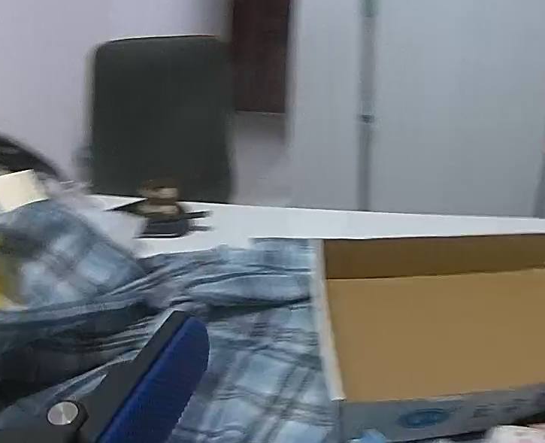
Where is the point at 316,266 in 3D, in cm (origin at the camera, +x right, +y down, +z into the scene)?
(3.2, 3.4, 34.8)

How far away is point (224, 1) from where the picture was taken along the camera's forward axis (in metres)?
3.901

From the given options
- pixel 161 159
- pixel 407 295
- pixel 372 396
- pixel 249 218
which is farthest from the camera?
pixel 161 159

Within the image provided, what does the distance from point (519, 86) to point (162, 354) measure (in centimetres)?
147.6

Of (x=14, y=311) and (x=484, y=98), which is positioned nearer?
(x=14, y=311)

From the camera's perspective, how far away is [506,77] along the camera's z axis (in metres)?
1.262

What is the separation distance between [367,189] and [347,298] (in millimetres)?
1203

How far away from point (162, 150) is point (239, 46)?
10.647 ft

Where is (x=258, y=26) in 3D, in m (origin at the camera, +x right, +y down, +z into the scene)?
(-0.188, -1.727, 3.922)

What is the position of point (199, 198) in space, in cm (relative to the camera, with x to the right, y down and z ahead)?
(-20.1, -6.0, 125.5)

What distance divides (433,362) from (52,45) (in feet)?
7.311

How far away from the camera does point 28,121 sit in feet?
6.195

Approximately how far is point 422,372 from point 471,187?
1297 mm

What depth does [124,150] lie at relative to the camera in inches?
43.98

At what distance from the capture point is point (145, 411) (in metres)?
0.091

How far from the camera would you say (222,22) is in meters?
3.988

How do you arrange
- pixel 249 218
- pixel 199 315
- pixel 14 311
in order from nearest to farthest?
pixel 14 311
pixel 199 315
pixel 249 218

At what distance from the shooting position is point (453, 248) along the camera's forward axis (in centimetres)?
38.4

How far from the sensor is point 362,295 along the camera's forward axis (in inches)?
14.84

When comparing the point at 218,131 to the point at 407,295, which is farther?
the point at 218,131

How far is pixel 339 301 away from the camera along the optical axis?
14.64 inches

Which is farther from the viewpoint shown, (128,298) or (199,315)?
(199,315)

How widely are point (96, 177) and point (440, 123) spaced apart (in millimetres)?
1053
